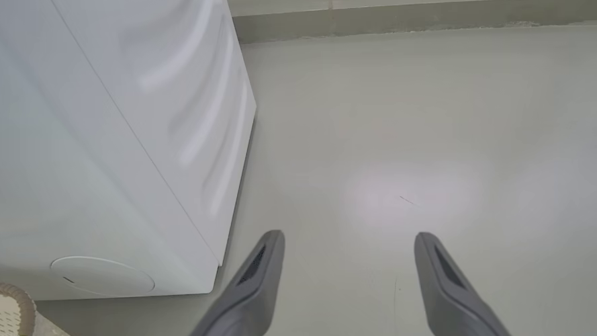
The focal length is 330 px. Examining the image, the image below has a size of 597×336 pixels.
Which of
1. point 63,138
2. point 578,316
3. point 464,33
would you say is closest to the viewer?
point 63,138

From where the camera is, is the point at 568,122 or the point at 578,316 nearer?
the point at 578,316

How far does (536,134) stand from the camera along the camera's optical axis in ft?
1.762

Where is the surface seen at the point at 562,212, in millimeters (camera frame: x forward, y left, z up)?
(419, -376, -63)

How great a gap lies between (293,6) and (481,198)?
68.2 cm

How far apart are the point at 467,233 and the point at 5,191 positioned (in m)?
0.494

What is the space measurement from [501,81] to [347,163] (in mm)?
404

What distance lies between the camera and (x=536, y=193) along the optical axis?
0.450m

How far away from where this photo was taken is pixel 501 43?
76.8 cm

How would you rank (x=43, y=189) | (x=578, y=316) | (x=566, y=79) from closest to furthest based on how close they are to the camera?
(x=43, y=189) < (x=578, y=316) < (x=566, y=79)

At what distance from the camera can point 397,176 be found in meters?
0.521

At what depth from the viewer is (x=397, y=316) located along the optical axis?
36.6 cm

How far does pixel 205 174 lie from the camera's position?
425 millimetres

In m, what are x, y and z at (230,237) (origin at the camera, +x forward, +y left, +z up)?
(0.492, 0.099, -0.103)

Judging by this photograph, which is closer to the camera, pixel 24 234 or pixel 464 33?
pixel 24 234

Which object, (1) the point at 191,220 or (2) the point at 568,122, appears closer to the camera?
(1) the point at 191,220

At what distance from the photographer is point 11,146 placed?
0.803 ft

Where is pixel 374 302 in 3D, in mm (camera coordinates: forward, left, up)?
(385, -92, -165)

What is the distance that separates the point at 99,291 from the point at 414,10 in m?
0.876

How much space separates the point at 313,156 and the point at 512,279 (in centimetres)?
35.8

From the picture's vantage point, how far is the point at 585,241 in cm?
38.2

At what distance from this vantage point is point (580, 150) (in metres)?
0.493

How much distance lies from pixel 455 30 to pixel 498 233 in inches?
25.06
